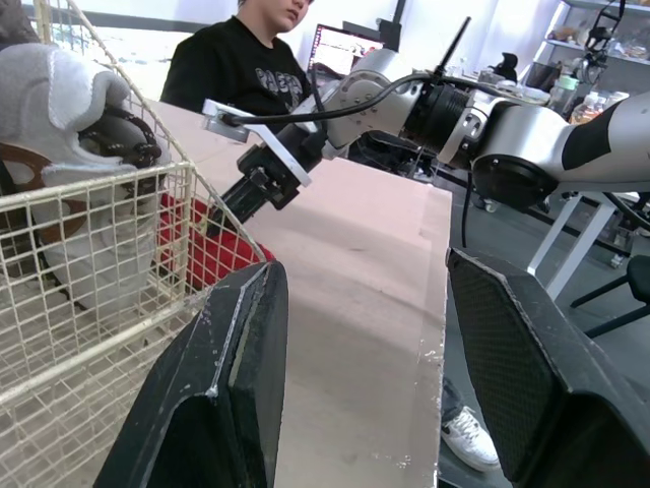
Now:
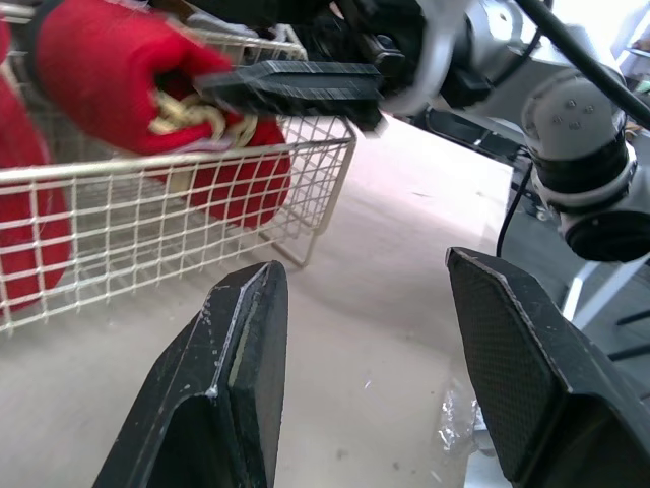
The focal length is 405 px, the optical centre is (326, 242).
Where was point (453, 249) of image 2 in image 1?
on the gripper
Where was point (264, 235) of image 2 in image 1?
hidden
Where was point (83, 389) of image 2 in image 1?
out of view
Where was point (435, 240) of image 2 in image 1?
[373, 318]
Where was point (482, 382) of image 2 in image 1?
on the gripper
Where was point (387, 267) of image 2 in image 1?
[323, 373]
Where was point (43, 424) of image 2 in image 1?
out of view
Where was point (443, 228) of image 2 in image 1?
[382, 299]
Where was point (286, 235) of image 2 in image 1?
hidden
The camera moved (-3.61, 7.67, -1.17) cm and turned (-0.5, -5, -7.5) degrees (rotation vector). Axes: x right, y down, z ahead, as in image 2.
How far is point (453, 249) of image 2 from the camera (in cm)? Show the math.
Same point in image 1: it moves with the camera, so can't triangulate
Depth: about 10.1 cm
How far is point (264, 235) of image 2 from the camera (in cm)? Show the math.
Same point in image 1: hidden, so can't triangulate
Depth: about 30.1 cm
